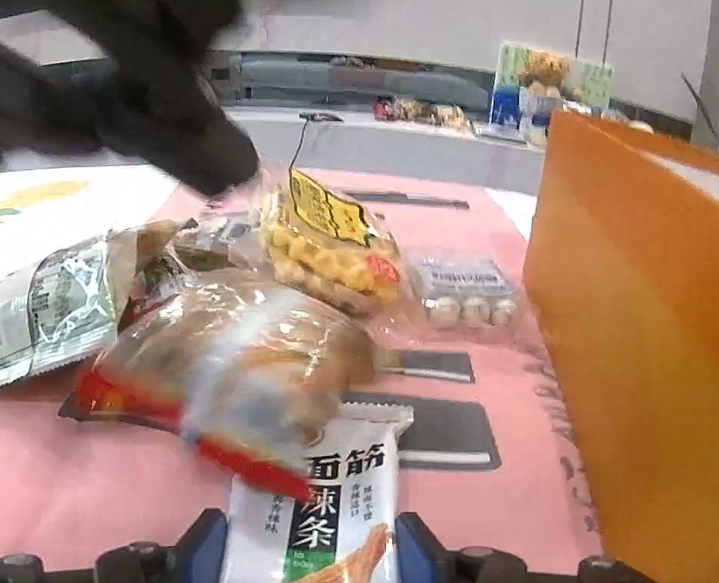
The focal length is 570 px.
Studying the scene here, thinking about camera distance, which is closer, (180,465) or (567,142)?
(180,465)

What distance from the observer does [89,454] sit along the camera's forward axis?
181 millimetres

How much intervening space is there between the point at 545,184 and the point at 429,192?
0.656 feet

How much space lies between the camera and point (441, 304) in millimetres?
280

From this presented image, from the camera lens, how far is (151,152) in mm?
126

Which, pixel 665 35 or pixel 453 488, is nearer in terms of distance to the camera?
pixel 453 488

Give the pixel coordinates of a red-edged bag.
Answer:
[239, 354]

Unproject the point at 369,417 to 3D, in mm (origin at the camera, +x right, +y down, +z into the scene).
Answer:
(3, 42, 189)

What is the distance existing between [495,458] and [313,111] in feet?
5.04

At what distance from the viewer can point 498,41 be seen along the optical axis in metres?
1.59

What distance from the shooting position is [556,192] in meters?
0.30

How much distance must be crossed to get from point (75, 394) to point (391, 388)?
13.1 cm

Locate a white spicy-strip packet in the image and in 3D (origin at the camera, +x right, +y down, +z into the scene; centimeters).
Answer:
[321, 545], at (-0.9, 6.1, 12.7)

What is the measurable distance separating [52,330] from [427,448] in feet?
0.48

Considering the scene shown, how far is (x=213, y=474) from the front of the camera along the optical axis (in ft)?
0.59

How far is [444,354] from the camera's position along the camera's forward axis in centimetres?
26.3

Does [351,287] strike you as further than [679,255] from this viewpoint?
Yes

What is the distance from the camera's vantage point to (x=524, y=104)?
157.2cm

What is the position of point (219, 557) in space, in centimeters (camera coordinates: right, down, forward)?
(-3.1, 5.9, 11.5)
